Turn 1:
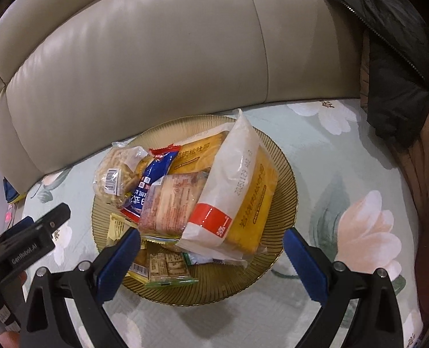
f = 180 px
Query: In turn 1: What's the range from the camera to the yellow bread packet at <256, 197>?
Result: around 7.1 in
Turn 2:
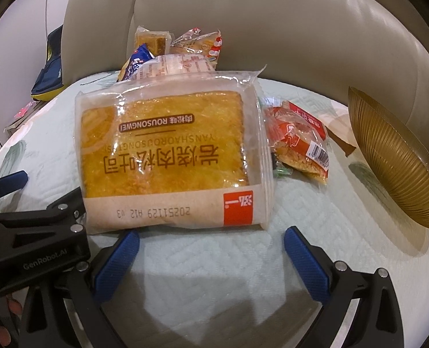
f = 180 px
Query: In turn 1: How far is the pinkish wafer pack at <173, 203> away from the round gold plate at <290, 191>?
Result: around 5.3 in
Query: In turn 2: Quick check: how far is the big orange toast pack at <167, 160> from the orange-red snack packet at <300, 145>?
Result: around 4.1 in
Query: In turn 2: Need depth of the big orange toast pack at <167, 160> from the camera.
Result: around 3.6 in
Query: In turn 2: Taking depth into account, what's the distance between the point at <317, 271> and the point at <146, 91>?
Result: around 5.2 in
